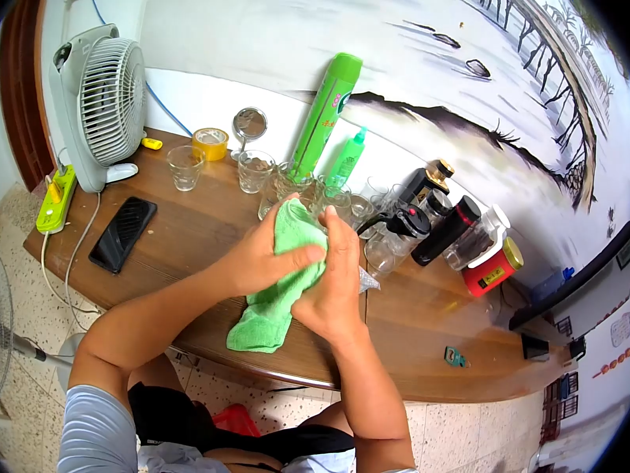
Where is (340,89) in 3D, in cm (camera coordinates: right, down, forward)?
(5.4, -28.6, 40.9)

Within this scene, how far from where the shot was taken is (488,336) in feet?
1.749

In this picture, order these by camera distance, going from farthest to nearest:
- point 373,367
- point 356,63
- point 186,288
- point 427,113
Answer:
1. point 427,113
2. point 356,63
3. point 373,367
4. point 186,288

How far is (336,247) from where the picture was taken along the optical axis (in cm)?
26.9

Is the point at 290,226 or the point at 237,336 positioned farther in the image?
the point at 237,336

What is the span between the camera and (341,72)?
0.382 m

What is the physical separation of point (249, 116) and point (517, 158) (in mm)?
809

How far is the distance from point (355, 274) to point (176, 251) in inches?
12.11

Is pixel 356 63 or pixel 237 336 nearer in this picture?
pixel 237 336

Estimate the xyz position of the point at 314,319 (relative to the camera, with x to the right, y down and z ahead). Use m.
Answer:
(0.000, 0.103, 0.290)

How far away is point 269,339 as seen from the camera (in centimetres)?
34.0

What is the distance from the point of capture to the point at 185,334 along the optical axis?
316 millimetres

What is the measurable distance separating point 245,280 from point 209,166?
41.0 cm

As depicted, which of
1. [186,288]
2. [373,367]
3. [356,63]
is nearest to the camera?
[186,288]

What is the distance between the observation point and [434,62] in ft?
1.206

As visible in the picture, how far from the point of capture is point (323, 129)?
0.486 m

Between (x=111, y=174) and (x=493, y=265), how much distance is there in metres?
0.982

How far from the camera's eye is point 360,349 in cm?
30.1

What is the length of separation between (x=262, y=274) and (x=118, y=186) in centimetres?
41.7

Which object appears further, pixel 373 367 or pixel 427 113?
pixel 427 113

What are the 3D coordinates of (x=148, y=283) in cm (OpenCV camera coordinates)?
(-26.3, 7.4, 31.4)

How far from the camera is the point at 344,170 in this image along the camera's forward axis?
560 millimetres

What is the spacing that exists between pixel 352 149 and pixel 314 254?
1.102 ft
